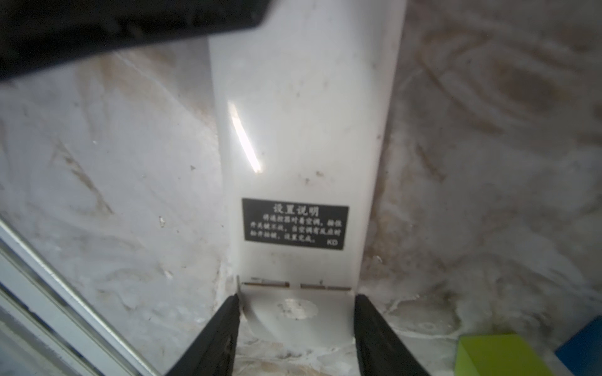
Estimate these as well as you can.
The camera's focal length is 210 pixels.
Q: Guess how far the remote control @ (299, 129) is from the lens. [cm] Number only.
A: 6.5
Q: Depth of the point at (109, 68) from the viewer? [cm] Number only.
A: 8.1
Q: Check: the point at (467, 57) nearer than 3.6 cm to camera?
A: no
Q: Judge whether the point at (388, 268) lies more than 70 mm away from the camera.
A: yes
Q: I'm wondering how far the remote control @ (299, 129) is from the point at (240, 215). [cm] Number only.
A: 3.6
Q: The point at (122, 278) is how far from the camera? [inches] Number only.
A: 4.7
